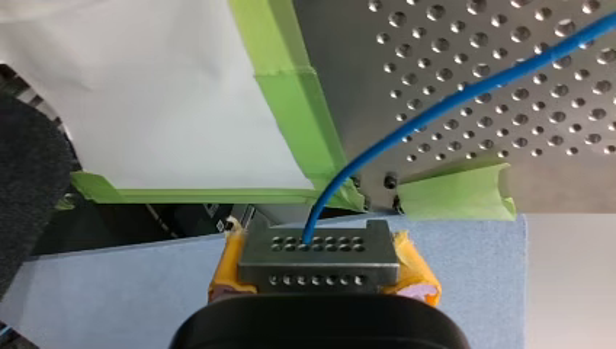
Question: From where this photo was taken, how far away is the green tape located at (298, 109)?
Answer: ~310 millimetres

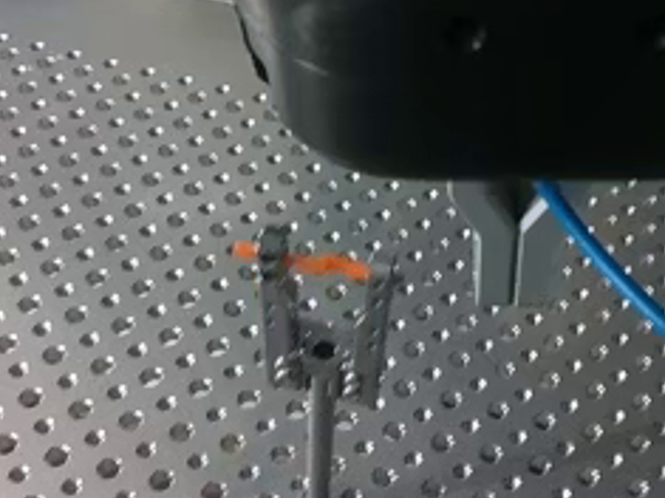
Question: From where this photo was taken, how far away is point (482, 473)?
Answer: ~336 millimetres

